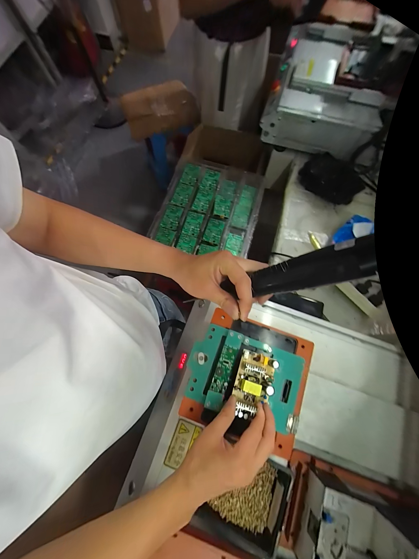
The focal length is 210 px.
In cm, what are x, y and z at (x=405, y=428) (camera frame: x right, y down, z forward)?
(36.7, 27.9, 39.3)

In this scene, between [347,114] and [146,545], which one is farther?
[347,114]

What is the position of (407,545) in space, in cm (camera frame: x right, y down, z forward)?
(24.9, 33.5, 26.5)

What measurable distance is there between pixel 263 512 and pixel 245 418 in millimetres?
182

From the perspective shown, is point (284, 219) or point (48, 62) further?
point (48, 62)

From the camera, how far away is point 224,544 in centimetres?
32.1

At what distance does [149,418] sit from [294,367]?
337 mm

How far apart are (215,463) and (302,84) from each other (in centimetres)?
99.1

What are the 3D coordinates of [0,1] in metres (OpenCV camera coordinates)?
(-1.208, -1.603, 1.213)

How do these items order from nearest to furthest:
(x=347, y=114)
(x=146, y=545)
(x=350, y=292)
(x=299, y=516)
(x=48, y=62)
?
(x=146, y=545), (x=299, y=516), (x=350, y=292), (x=347, y=114), (x=48, y=62)

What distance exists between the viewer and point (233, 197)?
2.759 feet

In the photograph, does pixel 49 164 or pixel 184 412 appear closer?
pixel 184 412

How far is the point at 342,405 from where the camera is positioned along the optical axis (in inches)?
16.06

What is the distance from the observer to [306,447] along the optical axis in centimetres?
41.6

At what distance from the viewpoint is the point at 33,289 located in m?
0.205

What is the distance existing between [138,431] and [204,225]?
2.089 ft

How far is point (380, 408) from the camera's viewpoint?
0.401 metres

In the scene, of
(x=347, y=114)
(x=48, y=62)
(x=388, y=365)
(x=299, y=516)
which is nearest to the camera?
(x=299, y=516)

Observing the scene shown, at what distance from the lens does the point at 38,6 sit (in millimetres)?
1143

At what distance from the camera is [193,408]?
1.192 ft

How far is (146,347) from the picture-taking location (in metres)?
0.347

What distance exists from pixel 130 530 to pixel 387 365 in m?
0.527

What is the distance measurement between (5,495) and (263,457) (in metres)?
0.271
